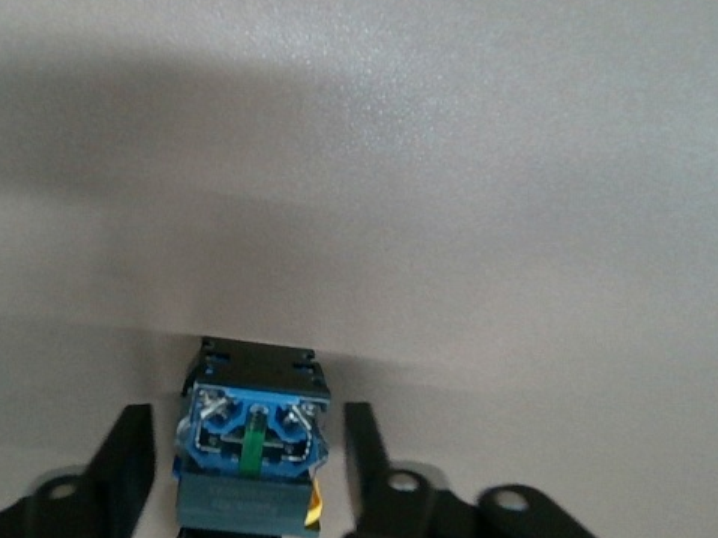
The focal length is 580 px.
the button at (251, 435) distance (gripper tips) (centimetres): 3.0
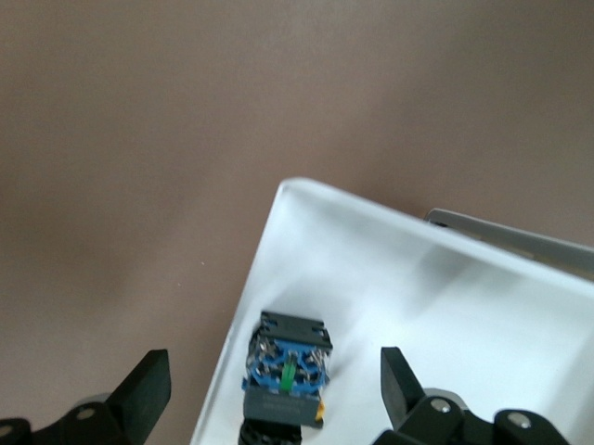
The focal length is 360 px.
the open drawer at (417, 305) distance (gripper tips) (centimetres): 7.7
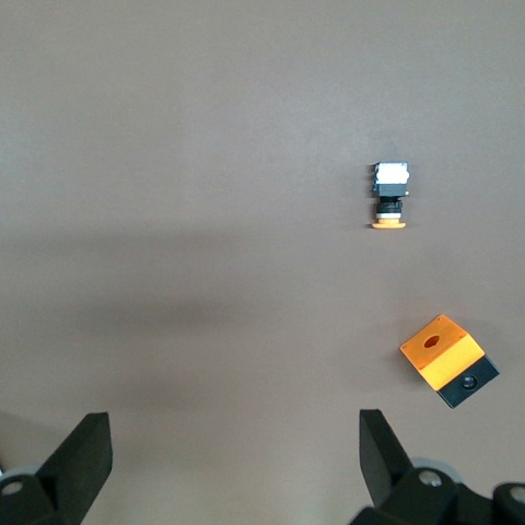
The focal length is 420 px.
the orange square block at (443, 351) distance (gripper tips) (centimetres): 39.1
